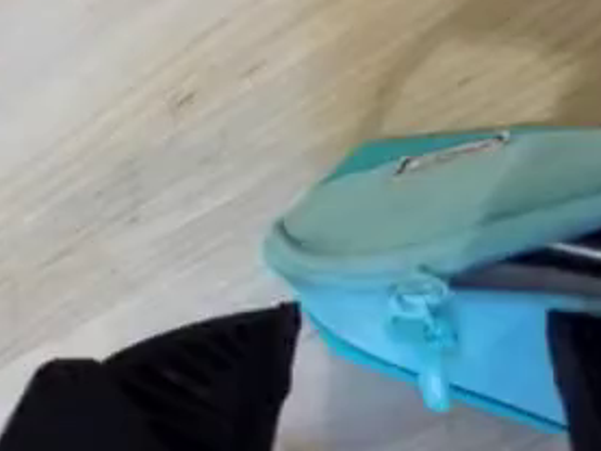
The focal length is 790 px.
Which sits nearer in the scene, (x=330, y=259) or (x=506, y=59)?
(x=330, y=259)

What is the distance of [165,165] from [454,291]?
0.482 feet

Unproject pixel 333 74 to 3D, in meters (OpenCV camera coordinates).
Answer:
(0.012, -0.053, 0.283)

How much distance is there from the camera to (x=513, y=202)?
199 mm

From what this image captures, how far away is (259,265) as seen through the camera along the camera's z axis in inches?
11.82

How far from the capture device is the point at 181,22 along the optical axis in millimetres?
303

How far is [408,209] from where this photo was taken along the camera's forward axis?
0.712ft

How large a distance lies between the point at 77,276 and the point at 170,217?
4.9 cm

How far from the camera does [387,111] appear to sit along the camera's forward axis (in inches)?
10.88

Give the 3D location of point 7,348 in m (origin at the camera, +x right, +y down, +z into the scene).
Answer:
(-0.119, 0.051, 0.346)

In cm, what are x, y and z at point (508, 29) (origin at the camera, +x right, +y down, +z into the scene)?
(6.9, -6.5, 25.9)

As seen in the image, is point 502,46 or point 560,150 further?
point 502,46

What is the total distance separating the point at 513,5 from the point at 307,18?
0.07m

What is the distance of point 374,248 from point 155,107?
5.23 inches

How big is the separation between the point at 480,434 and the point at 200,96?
16.0 cm

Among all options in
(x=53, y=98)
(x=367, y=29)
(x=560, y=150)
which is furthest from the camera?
(x=53, y=98)

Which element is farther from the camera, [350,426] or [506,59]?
[350,426]

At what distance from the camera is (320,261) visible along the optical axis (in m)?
0.22

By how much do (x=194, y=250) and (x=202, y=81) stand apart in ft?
0.21

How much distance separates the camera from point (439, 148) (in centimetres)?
24.3

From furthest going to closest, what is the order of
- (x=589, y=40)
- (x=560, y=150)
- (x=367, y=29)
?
(x=367, y=29), (x=589, y=40), (x=560, y=150)

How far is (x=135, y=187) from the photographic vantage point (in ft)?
1.04

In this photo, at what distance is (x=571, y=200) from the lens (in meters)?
0.19
